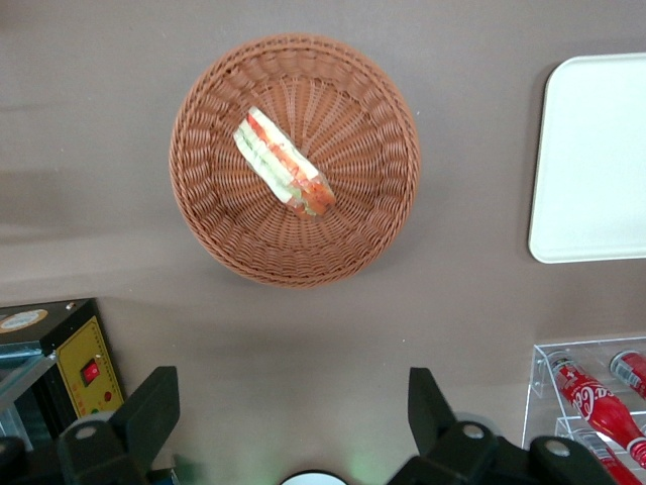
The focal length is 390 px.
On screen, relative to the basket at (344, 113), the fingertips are lower.
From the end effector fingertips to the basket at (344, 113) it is 38.5 cm.
